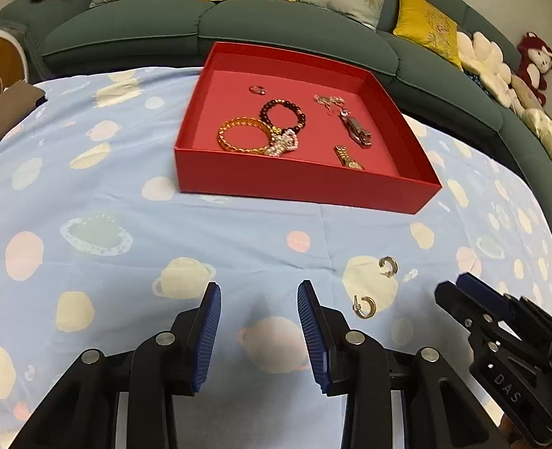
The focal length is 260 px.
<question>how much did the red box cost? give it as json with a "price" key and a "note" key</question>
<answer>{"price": null, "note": "can't tell the price from a photo"}</answer>
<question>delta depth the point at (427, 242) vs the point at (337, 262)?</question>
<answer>That's about 3.3 centimeters.</answer>
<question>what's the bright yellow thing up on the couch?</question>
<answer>it's a yellow cushion with a pattern on it.</answer>
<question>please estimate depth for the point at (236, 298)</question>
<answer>16.9 centimeters or so.</answer>
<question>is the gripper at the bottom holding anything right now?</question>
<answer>no, its two black fingers are open with nothing between them.</answer>
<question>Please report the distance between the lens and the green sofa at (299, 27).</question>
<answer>About 65.5 centimeters.</answer>
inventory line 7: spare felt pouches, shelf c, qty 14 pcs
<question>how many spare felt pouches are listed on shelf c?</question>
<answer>there are 14 pcs listed.</answer>
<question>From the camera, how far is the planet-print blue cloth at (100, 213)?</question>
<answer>It's about 17.7 centimeters away.</answer>
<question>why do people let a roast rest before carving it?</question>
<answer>resting helps the meat hold on to its juices when it's cut.</answer>
